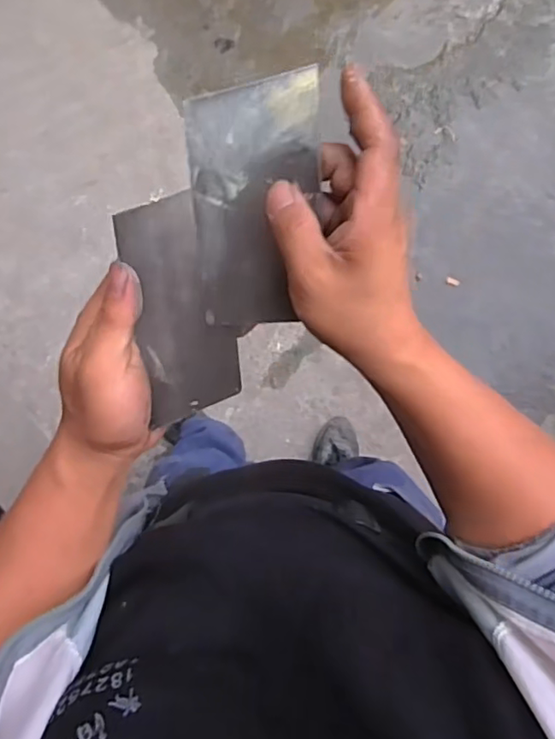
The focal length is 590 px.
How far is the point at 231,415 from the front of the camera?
138.2 cm

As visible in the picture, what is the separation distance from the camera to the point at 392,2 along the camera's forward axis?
1465 millimetres

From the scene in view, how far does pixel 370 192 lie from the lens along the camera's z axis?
0.294 meters

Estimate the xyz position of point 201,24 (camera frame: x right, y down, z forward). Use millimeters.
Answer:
(-194, -882, 1504)

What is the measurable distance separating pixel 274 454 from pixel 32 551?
106.4cm

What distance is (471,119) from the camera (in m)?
1.439

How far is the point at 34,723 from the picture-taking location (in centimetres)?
25.3

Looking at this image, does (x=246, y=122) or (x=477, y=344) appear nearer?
(x=246, y=122)

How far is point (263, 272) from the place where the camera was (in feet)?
1.158

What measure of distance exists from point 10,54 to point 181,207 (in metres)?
1.515

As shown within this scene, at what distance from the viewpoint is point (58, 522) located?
13.29 inches

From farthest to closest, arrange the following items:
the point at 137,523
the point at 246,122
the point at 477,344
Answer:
1. the point at 477,344
2. the point at 137,523
3. the point at 246,122

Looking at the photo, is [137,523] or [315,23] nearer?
[137,523]

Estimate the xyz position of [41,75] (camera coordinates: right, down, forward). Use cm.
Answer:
(-60.7, -75.7, 151.8)

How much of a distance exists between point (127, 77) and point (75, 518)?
1.471 m

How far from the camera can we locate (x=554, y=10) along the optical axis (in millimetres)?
1438

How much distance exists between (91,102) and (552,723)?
1.644m

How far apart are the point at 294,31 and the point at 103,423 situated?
57.82 inches

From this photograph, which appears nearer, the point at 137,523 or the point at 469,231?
the point at 137,523

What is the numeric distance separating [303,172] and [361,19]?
1374mm

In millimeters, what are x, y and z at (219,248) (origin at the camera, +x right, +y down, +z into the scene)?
(-34, -72, 349)

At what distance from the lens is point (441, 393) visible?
32.3 centimetres

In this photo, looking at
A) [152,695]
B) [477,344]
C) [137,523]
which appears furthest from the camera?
[477,344]
